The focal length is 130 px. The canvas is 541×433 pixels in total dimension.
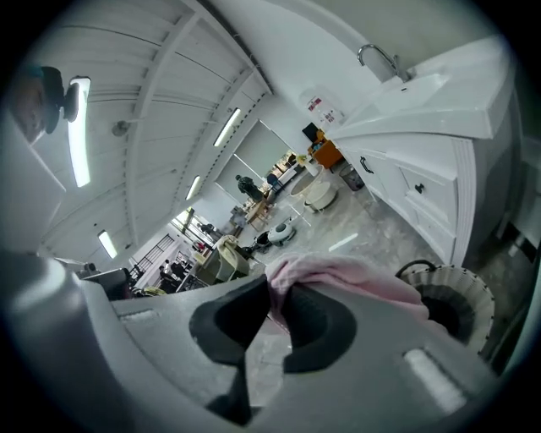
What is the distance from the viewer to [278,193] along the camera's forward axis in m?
5.364

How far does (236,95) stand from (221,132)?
1044mm

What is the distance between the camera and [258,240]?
2.627m

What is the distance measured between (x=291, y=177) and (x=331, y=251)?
454.1 centimetres

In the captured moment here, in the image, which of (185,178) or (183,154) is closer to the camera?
(183,154)

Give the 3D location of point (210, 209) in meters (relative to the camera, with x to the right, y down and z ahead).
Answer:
(-3.430, -0.165, 6.609)

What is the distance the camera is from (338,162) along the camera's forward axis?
2535 millimetres

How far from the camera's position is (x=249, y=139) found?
189.74 inches

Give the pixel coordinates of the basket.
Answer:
[464, 287]

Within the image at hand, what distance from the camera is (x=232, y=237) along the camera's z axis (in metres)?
1.148

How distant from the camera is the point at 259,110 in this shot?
4.072 m

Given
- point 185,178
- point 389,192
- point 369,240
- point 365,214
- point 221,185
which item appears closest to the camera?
point 389,192

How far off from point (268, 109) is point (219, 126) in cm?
215.0

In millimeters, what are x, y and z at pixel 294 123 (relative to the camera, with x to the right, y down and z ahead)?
(764, -3245, 4082)

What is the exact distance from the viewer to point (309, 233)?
166.7 cm

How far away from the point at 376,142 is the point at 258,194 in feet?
12.993

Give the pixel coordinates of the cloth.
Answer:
[356, 275]

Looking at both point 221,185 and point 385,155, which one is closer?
point 385,155

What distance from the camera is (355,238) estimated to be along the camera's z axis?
1027 mm
